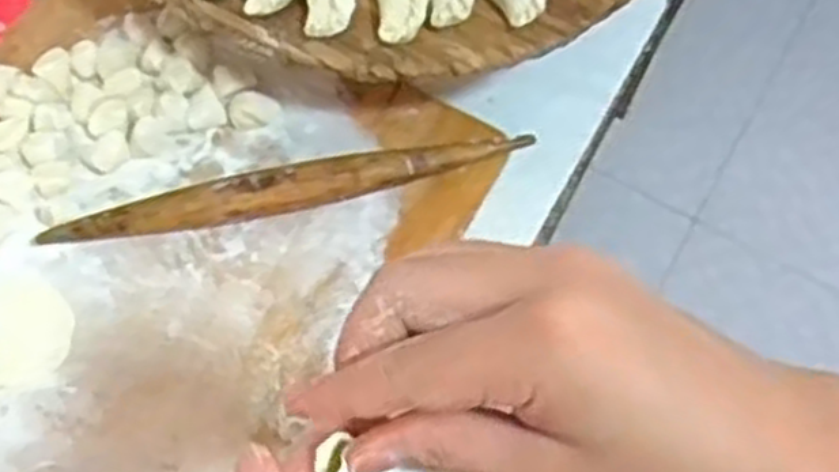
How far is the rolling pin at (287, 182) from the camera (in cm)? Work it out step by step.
Opposite edges: (37, 235), (530, 145)
Real span ≈ 33.8 cm
Span in the image = sqrt((530 - 37)^2 + (235 - 145)^2) = 501 px
Focal length ≈ 1050 px
Depth = focal length * real span / span in the image = 1050 * 33.8 / 501 = 70.8 cm
